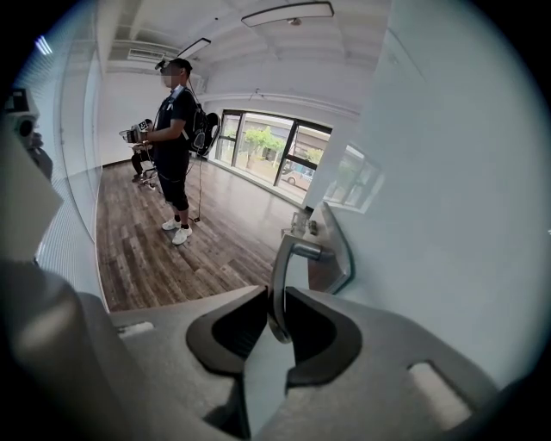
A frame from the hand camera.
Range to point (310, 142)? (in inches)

Approx. 103.9 inches

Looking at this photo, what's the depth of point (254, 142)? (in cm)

Approx. 327.5 centimetres

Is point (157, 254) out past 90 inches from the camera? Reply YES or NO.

NO

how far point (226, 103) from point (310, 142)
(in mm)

Approx. 2750 millimetres

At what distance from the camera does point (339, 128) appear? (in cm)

Approx. 205.6 centimetres

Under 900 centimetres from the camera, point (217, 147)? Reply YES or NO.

YES

